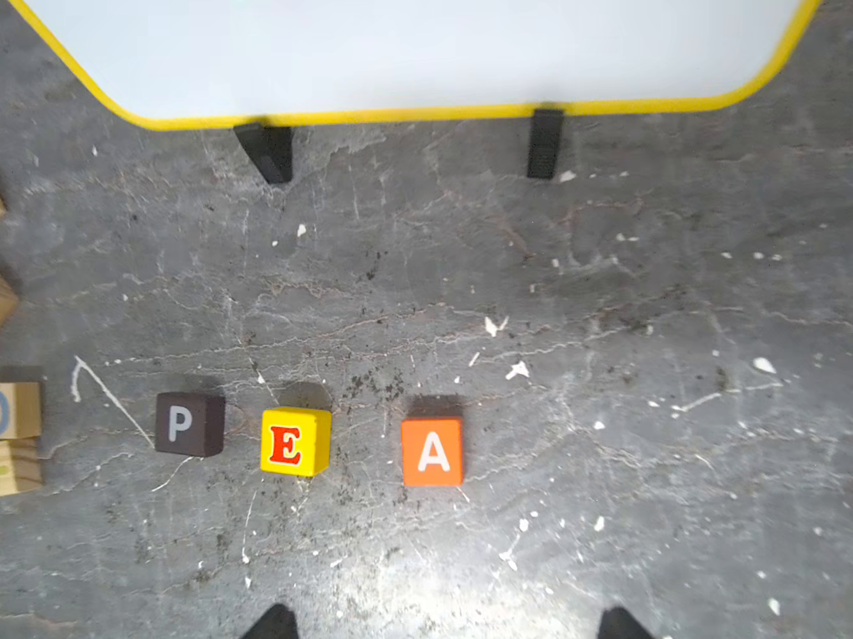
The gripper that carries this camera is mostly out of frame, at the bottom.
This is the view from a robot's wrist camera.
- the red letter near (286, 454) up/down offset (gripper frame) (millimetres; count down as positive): 39
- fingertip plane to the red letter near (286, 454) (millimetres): 112
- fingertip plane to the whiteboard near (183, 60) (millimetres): 159
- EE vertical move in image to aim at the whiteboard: up
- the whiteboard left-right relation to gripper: left
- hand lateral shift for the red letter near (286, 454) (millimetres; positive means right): -85
